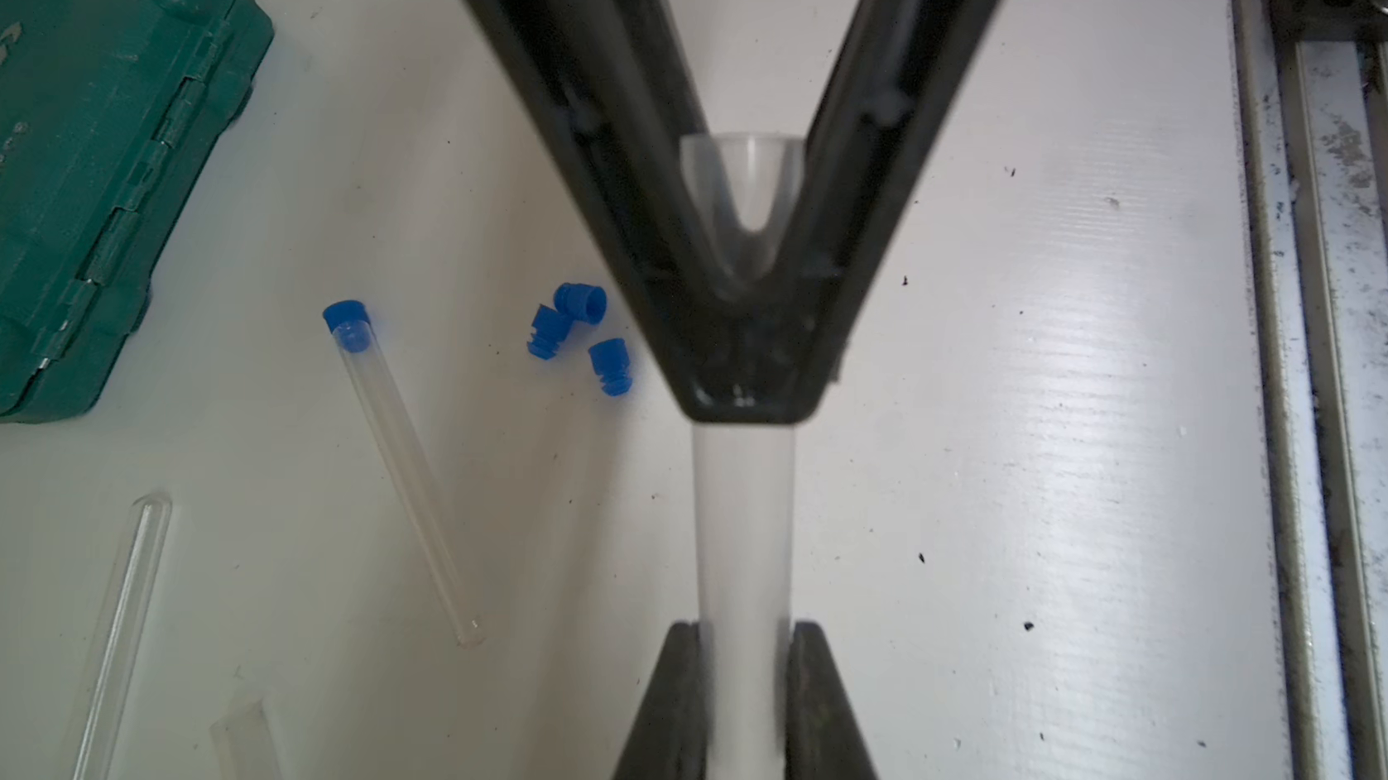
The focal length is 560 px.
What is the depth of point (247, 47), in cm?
31.9
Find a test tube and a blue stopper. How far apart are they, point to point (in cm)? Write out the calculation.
Test tube: pixel (414, 482), depth: about 24.4 cm
Blue stopper: pixel (579, 300), depth: about 24.5 cm
Offset across the image: about 10.4 cm
Depth offset = 24.5 - 24.4 = 0.1 cm
Distance = sqrt(offset across the image^2 + depth offset^2) = sqrt(10.4^2 + 0.1^2) = 10.4 cm
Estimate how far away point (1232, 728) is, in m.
0.179
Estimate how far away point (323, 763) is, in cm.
21.8
